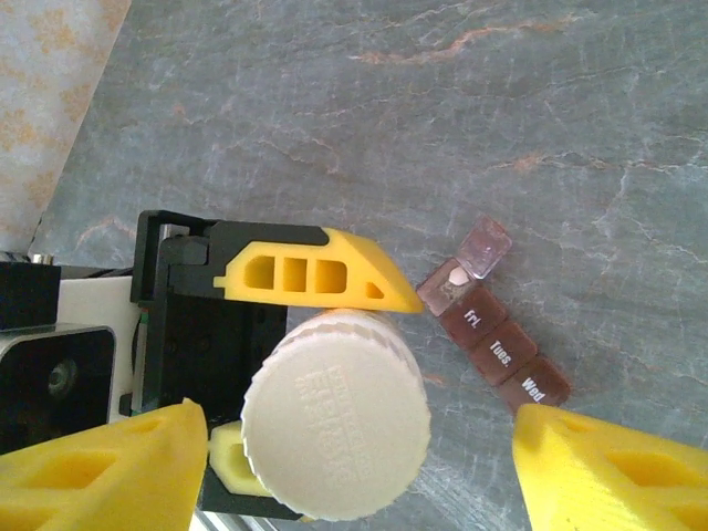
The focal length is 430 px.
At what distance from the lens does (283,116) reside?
410 mm

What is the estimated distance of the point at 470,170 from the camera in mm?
321

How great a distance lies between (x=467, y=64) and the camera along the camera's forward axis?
13.01 inches

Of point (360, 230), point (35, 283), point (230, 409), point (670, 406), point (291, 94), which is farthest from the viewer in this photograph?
point (291, 94)

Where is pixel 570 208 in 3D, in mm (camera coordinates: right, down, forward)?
(141, -36, 287)

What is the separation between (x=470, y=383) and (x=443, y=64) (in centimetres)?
24.4

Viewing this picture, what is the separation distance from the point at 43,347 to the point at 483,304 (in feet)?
0.793

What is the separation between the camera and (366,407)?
9.0cm

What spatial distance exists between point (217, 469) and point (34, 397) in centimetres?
5.9

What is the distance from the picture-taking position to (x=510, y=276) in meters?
0.300

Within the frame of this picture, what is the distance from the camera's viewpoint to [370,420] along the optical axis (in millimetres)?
90

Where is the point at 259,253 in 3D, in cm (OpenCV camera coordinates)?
(-3.2, -0.3, 13.9)

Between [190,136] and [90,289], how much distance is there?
0.368 m

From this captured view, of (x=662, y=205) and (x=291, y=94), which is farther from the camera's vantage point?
(x=291, y=94)

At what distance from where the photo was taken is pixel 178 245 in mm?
146

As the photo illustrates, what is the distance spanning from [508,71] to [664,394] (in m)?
0.238

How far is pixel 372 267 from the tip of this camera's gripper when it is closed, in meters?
0.054

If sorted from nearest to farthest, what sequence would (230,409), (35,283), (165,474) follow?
1. (165,474)
2. (35,283)
3. (230,409)

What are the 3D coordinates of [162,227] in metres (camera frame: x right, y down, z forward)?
(-0.071, -0.013, 0.157)

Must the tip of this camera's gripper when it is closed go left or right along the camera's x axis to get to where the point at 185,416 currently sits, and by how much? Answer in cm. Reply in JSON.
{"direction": "left", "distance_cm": 3.4}

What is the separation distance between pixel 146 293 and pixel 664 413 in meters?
0.285

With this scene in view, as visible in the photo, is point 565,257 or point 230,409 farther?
point 565,257

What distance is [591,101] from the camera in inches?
11.33

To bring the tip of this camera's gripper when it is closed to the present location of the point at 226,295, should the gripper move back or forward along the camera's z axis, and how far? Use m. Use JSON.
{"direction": "forward", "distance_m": 0.046}

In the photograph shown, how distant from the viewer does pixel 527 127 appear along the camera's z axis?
0.305 metres

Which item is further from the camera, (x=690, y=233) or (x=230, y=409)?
(x=690, y=233)

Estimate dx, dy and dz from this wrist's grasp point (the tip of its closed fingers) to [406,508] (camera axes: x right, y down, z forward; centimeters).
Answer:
(3.5, 14.6, 22.2)
